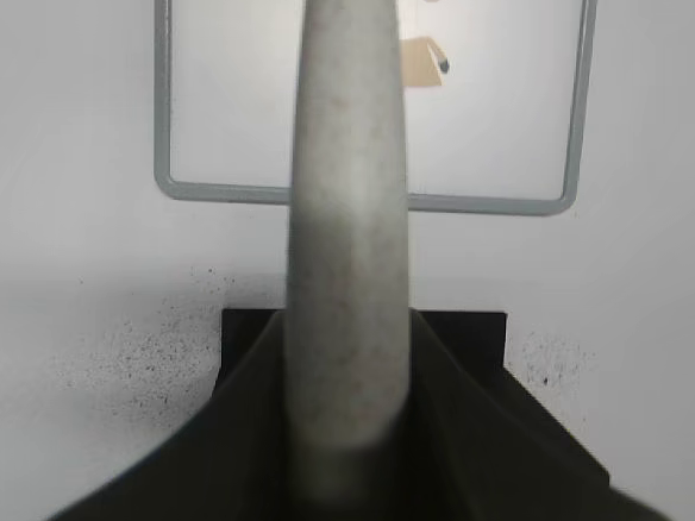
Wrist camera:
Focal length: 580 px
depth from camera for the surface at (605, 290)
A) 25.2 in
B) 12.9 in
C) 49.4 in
B) 12.9 in
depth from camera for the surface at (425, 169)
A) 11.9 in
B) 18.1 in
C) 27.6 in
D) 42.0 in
A) 11.9 in
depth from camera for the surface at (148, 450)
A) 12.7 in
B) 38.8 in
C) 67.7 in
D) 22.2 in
A) 12.7 in
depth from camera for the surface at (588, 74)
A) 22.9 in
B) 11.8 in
B) 11.8 in
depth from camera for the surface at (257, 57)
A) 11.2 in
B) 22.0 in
A) 11.2 in
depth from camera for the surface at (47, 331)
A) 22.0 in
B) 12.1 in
B) 12.1 in
